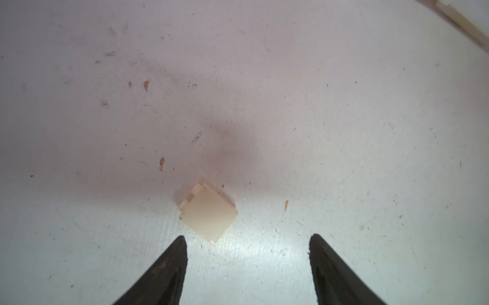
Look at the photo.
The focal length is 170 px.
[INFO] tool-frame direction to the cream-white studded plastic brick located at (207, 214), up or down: Down.
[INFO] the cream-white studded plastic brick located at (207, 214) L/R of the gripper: Left.
